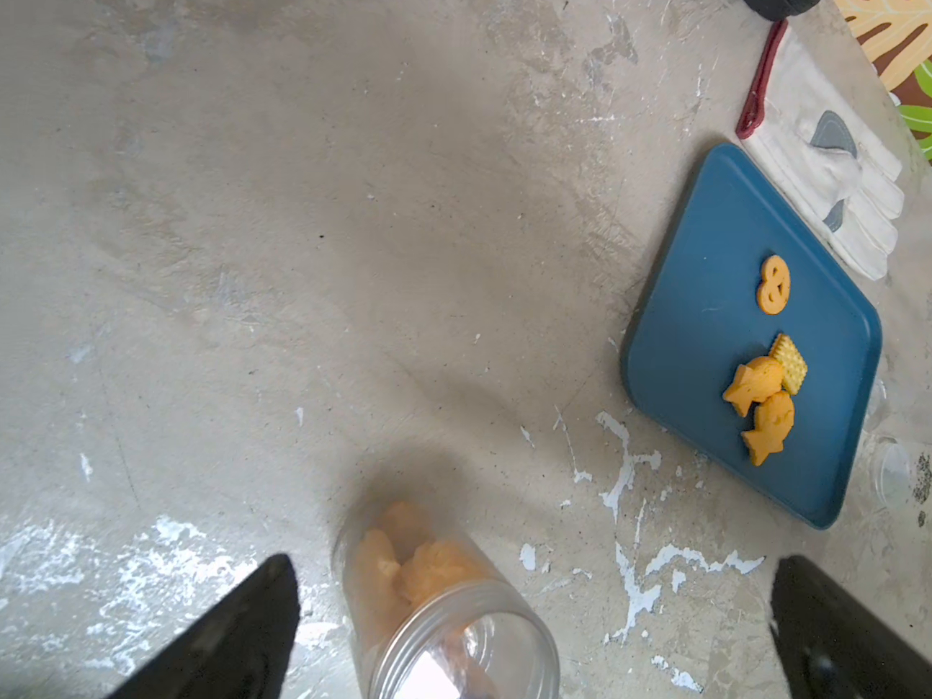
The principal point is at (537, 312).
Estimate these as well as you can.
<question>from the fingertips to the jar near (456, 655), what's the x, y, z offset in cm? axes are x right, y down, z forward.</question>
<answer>-2.6, 5.3, 6.0</answer>
